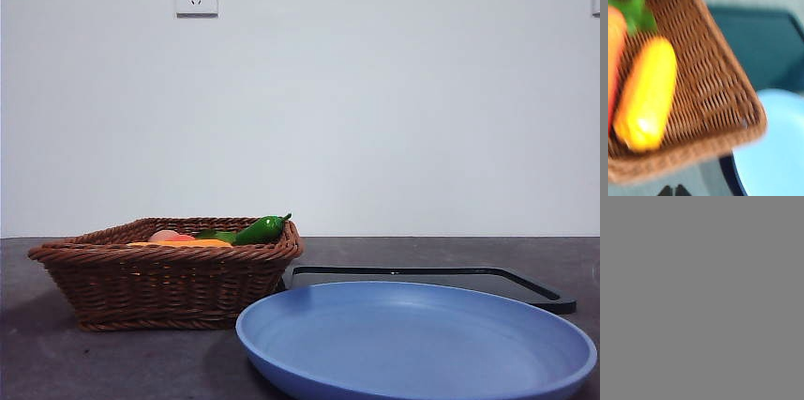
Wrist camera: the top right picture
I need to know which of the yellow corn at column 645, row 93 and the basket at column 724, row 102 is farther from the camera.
The basket is more distant.
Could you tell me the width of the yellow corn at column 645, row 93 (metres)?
roughly 0.050 m
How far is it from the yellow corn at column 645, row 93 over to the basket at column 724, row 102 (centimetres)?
About 10.4 cm, straight-line.
